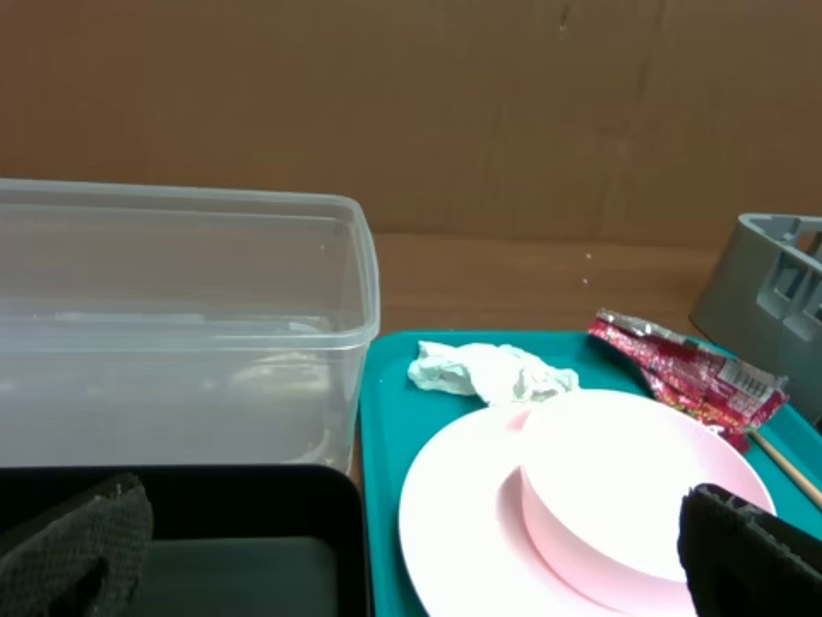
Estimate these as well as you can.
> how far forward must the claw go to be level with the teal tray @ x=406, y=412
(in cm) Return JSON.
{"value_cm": 22.8}
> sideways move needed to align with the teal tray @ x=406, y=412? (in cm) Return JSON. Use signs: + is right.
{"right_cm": -0.7}
